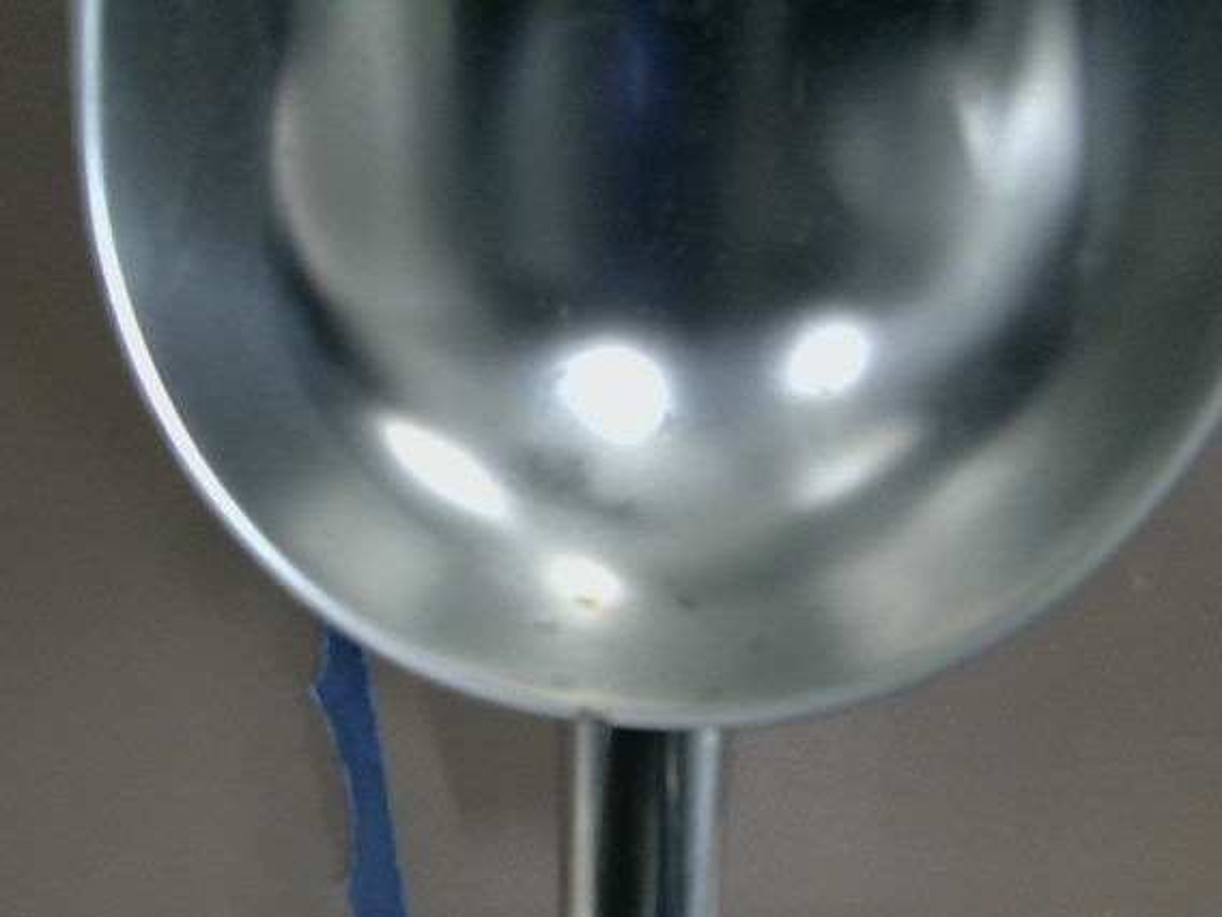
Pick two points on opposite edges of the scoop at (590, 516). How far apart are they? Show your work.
Real span ≈ 9.3 cm
Endpoints: (222, 516), (1141, 516)
Span in the image = 1141 - 222 = 919 px
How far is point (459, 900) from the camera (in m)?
0.179
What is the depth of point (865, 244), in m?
0.120
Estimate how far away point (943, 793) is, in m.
0.168
